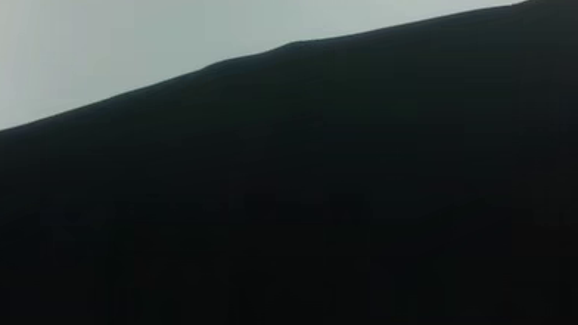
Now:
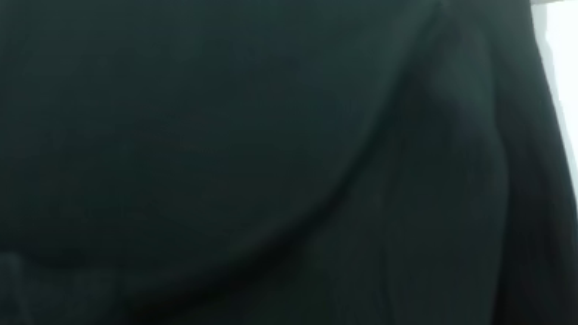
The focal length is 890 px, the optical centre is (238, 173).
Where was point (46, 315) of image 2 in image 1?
out of view
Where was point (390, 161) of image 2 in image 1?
out of view
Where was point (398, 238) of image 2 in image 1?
out of view
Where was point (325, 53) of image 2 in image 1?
out of view
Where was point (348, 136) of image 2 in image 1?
out of view
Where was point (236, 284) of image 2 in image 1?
out of view
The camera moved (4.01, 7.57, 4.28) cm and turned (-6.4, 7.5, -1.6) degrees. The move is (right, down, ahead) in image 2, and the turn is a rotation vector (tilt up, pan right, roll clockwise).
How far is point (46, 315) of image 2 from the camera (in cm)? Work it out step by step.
Match in image 1: out of view, so can't triangulate
Depth ~ 29.3 cm
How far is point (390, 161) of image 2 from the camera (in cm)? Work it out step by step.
Match in image 1: out of view, so can't triangulate
Depth ~ 28.2 cm
